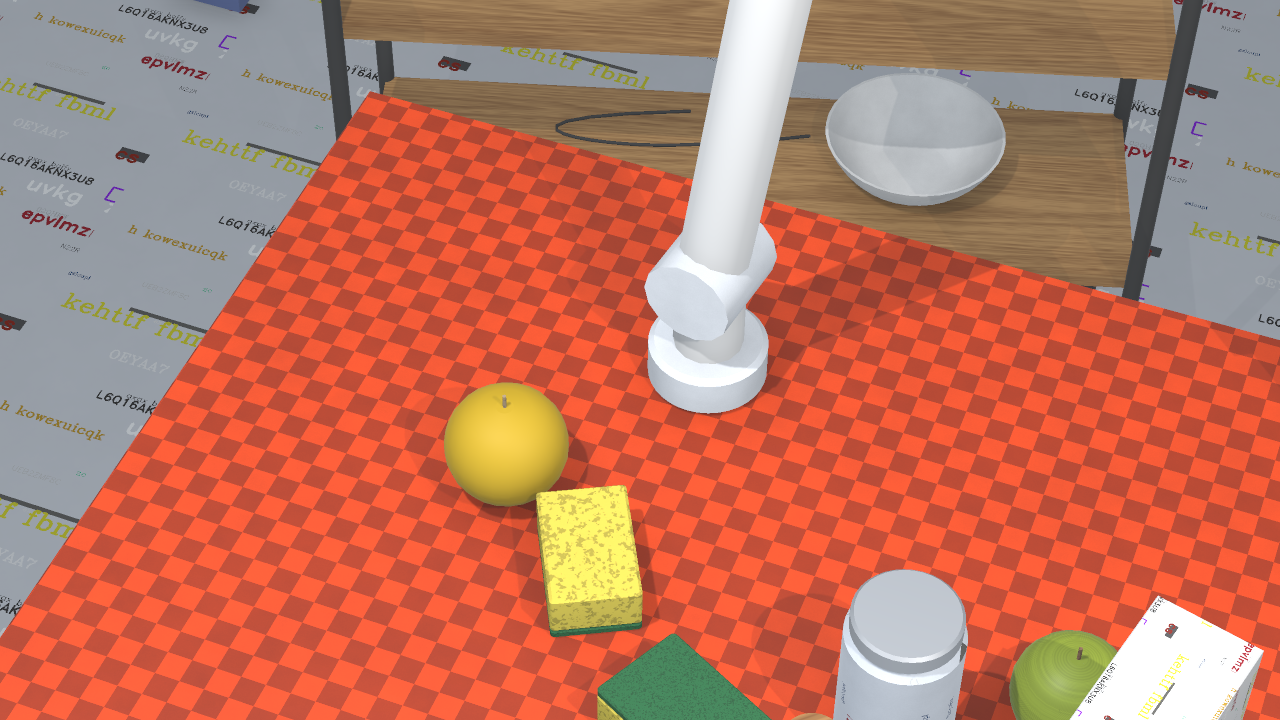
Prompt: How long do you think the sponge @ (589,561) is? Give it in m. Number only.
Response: 0.10

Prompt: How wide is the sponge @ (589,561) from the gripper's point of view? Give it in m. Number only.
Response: 0.06

